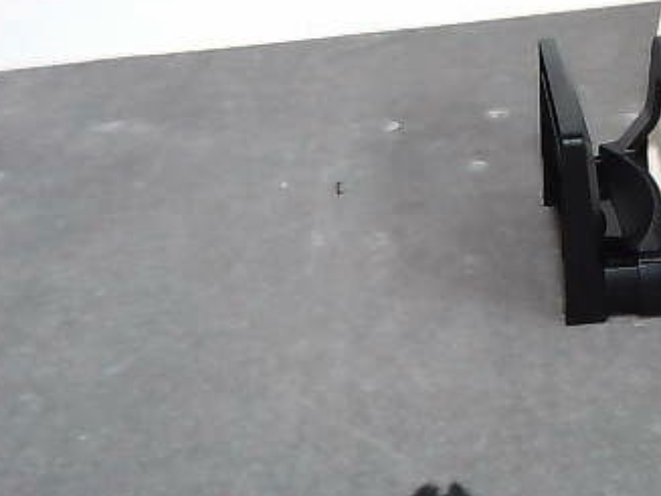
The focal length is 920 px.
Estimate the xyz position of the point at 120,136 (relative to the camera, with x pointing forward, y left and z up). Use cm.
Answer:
(60.0, 12.9, 6.8)

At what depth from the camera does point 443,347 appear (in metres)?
0.35

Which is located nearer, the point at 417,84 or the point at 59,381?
the point at 59,381

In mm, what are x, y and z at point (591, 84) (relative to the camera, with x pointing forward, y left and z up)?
(572, -163, 103)

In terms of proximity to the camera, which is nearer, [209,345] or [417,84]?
[209,345]

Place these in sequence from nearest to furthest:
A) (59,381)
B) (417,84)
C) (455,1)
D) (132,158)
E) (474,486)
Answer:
(474,486), (59,381), (132,158), (417,84), (455,1)

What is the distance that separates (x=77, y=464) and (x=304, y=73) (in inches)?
15.46

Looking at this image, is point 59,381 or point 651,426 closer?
point 651,426

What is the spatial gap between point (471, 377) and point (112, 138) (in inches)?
13.51

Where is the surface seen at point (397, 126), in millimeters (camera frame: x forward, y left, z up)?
(555, -40, 72)

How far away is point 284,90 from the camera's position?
0.64 m

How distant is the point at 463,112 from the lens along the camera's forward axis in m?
0.56

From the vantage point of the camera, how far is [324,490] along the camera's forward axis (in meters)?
0.29

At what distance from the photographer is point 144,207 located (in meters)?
0.50

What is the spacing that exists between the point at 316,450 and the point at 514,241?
0.508ft

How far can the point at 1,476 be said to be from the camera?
12.93 inches

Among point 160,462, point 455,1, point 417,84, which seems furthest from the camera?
point 455,1

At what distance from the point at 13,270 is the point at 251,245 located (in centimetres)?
11.5

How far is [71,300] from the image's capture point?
429 millimetres

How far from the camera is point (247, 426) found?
0.33 meters

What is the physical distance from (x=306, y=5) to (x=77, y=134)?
0.705ft

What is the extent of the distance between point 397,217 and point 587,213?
0.13m

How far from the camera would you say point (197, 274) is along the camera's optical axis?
43.3 cm
